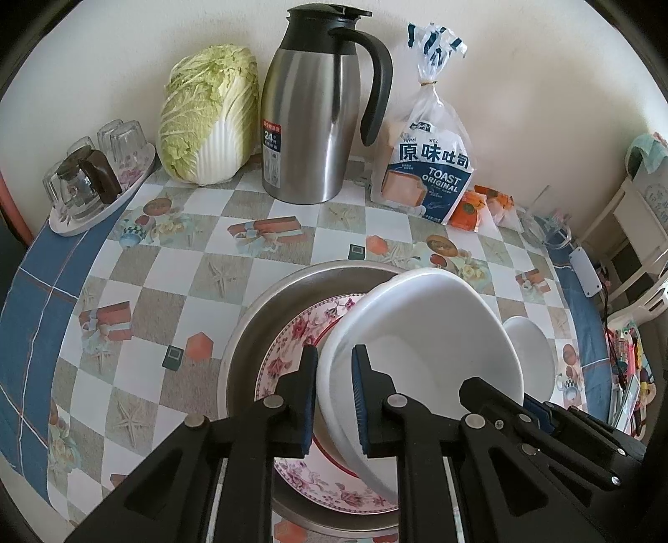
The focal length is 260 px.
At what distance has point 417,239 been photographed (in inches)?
13.67

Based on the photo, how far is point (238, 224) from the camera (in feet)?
1.033

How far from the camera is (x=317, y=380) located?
92mm

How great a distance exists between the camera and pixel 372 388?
86 millimetres

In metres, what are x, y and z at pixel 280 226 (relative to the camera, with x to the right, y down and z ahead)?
(-0.068, -0.079, 0.324)

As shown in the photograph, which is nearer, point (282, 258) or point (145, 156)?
point (282, 258)

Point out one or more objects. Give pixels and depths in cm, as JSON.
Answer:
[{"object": "floral plate", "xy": [292, 347], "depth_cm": 19.7}, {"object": "large white bowl", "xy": [422, 347], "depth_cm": 15.6}, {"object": "round metal pan", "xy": [259, 318], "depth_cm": 19.2}, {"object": "napa cabbage", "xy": [209, 121], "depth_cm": 23.6}, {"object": "toast bag", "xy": [430, 167], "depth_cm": 29.1}, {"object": "steel thermos jug", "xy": [317, 121], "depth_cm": 25.3}]

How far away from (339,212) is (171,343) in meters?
0.272

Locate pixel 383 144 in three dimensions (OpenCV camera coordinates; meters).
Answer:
(0.067, -0.188, 0.297)

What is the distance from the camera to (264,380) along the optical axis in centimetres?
17.0

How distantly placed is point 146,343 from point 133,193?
279mm

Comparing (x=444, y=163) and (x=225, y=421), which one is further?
(x=444, y=163)

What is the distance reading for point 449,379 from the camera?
14.9 cm

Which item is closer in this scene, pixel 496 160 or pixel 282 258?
pixel 282 258

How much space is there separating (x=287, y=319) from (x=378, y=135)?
11.33 inches

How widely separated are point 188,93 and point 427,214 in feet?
1.225

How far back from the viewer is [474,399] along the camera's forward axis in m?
0.116

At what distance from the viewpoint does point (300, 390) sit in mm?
86
